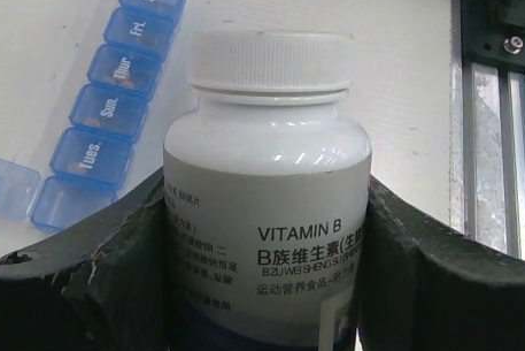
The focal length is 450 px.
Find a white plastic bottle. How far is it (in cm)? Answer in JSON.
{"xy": [267, 170], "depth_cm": 8.7}
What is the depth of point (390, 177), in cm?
29.2
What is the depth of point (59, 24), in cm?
29.9
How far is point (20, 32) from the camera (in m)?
0.292
